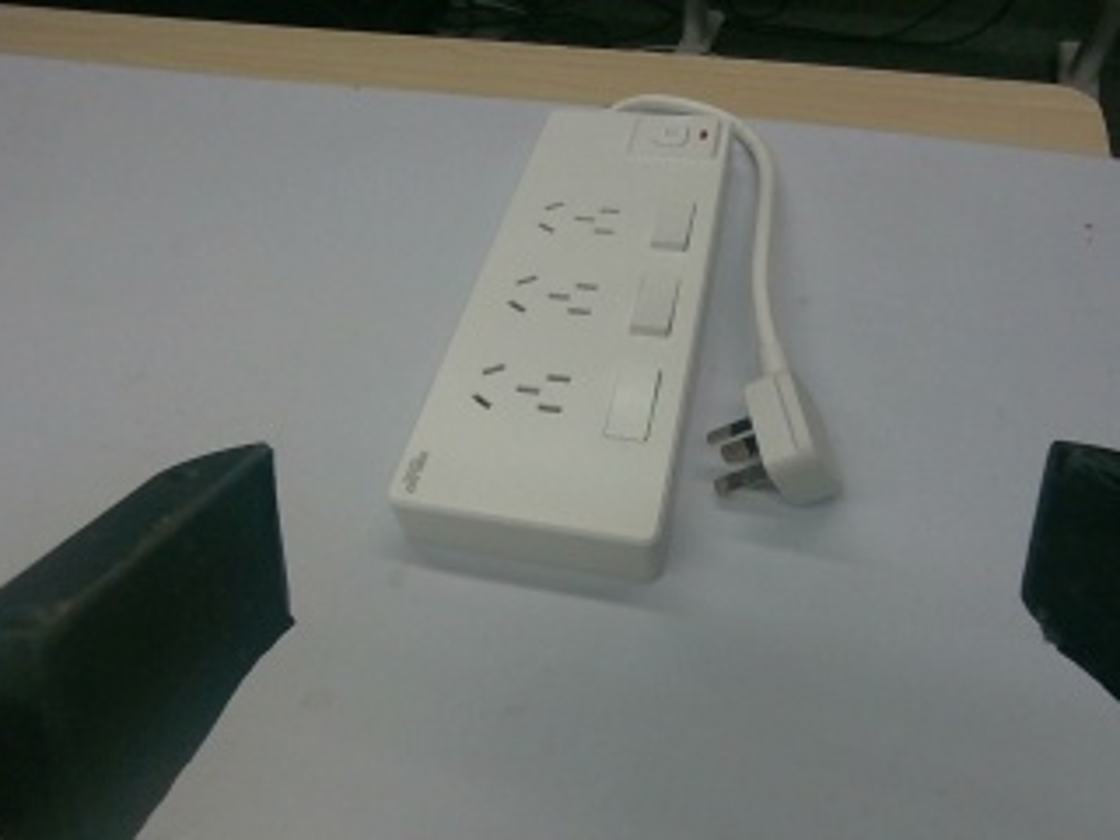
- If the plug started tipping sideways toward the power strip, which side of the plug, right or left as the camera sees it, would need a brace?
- left
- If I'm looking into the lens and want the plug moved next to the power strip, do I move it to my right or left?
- right
